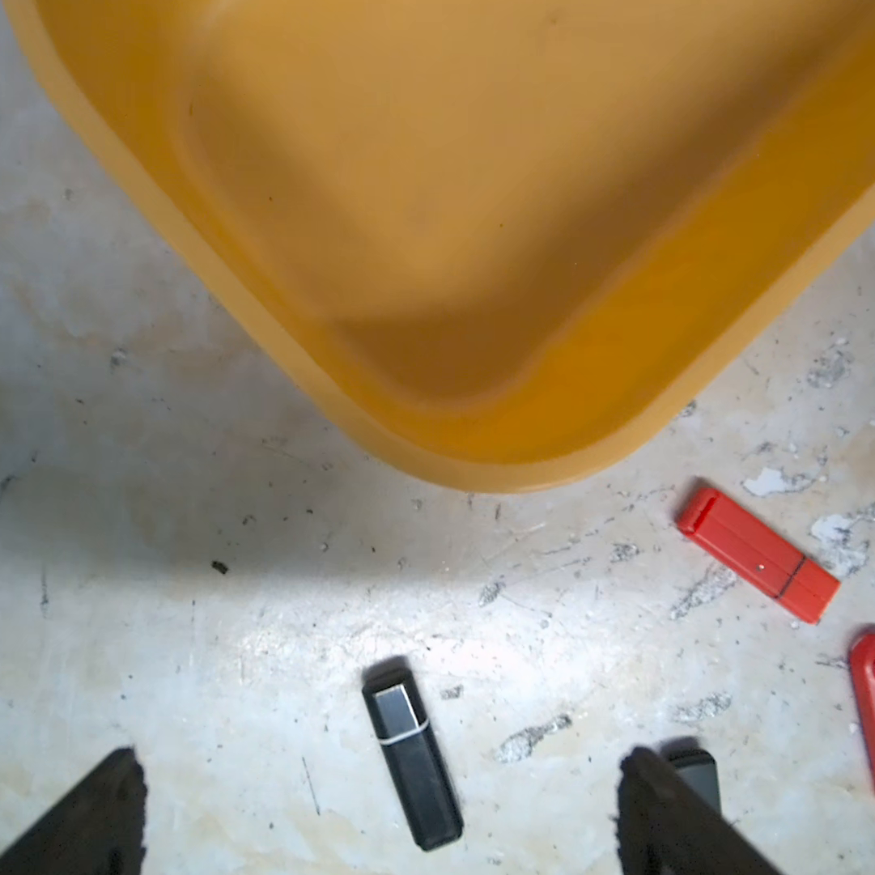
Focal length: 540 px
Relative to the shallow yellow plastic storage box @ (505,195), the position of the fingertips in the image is lower.
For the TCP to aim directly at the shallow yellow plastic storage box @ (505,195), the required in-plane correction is 3 cm right and 8 cm up.
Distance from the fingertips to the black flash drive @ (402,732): 9 cm.
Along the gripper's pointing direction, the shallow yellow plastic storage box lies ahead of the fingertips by 12 cm.
